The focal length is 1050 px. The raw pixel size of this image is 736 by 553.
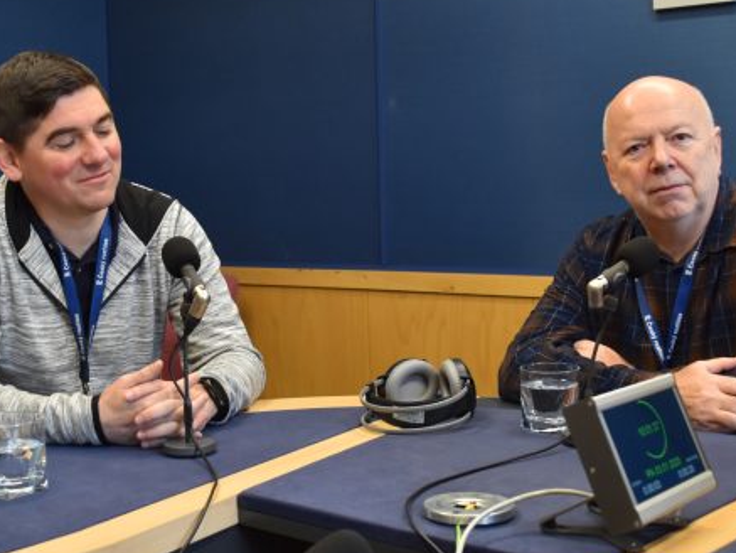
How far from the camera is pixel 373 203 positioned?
427 centimetres

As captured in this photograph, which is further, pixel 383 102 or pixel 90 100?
pixel 383 102

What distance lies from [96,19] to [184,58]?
0.57 m

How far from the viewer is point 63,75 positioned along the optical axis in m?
2.17

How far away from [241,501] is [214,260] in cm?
88

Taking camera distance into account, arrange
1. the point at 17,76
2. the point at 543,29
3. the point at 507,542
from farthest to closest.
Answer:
the point at 543,29, the point at 17,76, the point at 507,542

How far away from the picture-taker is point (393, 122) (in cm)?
418

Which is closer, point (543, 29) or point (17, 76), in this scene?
point (17, 76)

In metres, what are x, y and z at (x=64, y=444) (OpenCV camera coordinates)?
(-0.56, 0.31, 1.94)

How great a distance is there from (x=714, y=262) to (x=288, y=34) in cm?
265

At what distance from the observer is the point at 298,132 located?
14.6 ft

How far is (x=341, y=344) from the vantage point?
440 centimetres

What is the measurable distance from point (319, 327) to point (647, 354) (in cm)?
232

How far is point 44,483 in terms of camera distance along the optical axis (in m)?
1.68

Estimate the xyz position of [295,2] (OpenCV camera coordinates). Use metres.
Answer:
(-0.31, -1.16, 4.41)

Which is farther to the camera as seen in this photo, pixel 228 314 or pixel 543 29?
pixel 543 29

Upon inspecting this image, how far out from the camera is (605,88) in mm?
3650

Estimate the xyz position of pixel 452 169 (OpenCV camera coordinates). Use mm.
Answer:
(325, -413, 4039)

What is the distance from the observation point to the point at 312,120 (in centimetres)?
440

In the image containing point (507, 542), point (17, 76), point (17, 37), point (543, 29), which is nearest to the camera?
point (507, 542)

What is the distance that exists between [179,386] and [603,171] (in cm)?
213

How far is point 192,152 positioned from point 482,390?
1.79m

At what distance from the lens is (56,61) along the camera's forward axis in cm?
219
